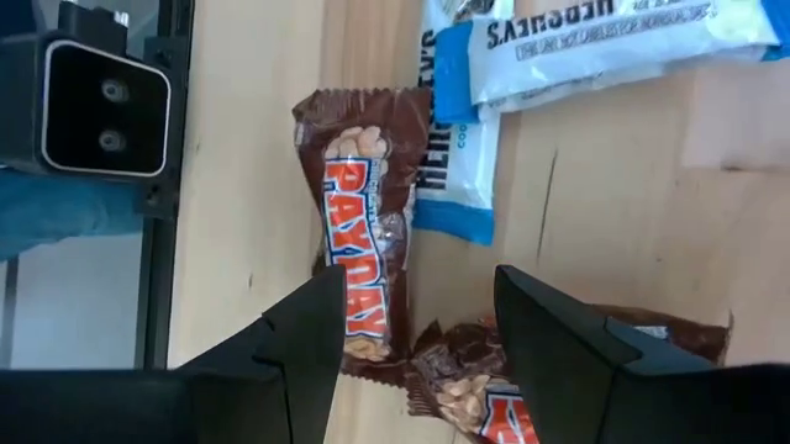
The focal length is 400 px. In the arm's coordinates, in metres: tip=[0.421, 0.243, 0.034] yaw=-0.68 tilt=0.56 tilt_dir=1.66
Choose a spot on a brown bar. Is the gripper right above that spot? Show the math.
Brown bar: pixel (358, 246)
Spot straight below the gripper: (460, 275)
Gap right in the picture ≈ -0.023 m
Gap up in the picture ≈ 0.011 m
Picture right, in the arm's axes = (cos(yaw), sin(yaw)) = (cos(-0.68), sin(-0.68)) = (0.778, -0.629)
Picture up, in the arm's axes = (-sin(yaw), cos(yaw)) = (0.629, 0.778)
Move = gap right · picture right + gap up · picture up = -0.023 · (0.778, -0.629) + 0.011 · (0.629, 0.778) = (-0.011, 0.023) m
Goal = tip + move = (0.421, 0.243) + (-0.011, 0.023) = (0.410, 0.266) m
Distance to move = √((-0.011)² + 0.023²) = 0.025 m
Lined up (within 0.02 m)? 0.025 ≥ 0.02, so no
